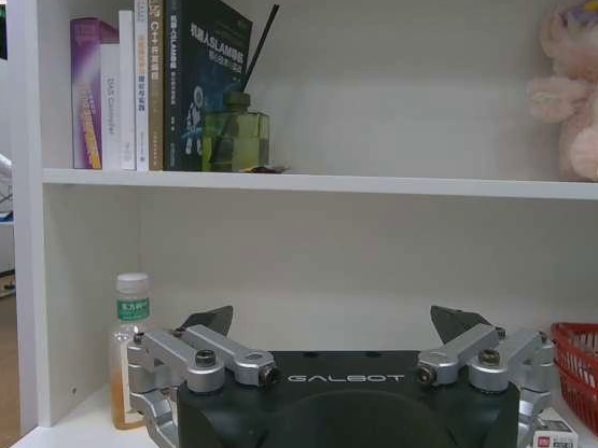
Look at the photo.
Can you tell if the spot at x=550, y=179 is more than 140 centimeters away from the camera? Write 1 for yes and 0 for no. 0
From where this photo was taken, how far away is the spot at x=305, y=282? Approx. 75.1 centimeters.
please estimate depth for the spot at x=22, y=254 Approx. 81.5 centimeters.
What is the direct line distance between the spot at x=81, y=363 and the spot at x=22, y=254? Approx. 31.0 centimeters.
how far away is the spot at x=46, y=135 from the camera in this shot Approx. 54.4 centimeters.
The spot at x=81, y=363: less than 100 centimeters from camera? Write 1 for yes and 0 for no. 1
